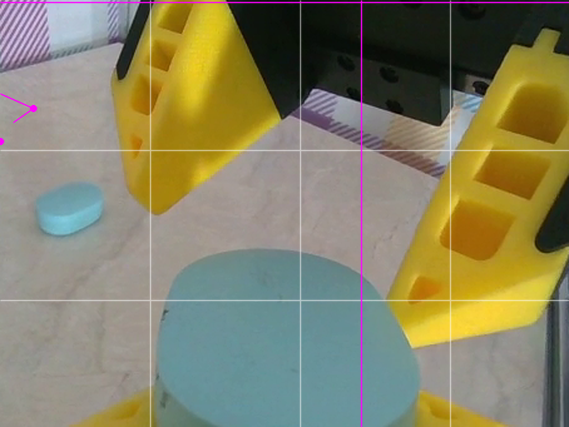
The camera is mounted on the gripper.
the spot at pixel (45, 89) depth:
627 millimeters.
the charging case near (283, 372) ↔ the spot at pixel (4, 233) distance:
414 millimeters.
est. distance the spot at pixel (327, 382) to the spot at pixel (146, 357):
307 millimeters.
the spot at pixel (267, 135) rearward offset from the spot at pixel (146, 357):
316 millimeters.
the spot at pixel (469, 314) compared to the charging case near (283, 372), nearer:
The charging case near (283, 372).
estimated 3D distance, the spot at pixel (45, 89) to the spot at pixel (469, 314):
657 millimeters.
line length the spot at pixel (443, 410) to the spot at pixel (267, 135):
599 millimeters.
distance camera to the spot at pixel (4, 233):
407 millimeters.
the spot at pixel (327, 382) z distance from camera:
64 millimeters.
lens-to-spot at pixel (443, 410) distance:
76 millimeters.
